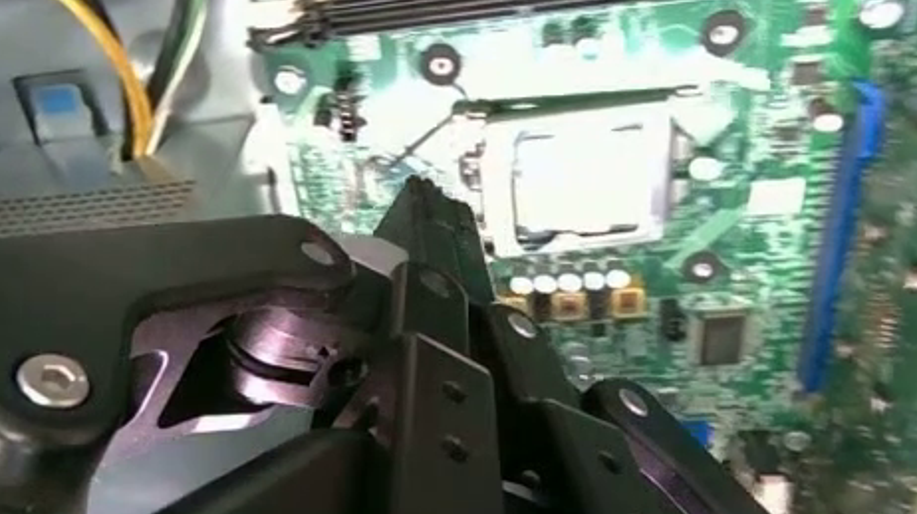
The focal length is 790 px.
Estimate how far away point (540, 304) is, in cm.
26.2
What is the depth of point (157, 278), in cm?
9.2
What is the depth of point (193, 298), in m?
0.093
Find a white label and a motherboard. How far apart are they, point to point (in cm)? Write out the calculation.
White label: pixel (773, 197), depth ≈ 23.4 cm
Motherboard: pixel (654, 32), depth ≈ 21.1 cm
Difference in the image plane ≈ 6.1 cm
Depth difference = 23.4 - 21.1 = 2.3 cm
Straight-line distance = √(difference in the image plane² + depth difference²) = √(6.1² + 2.3²) = 6.5 cm
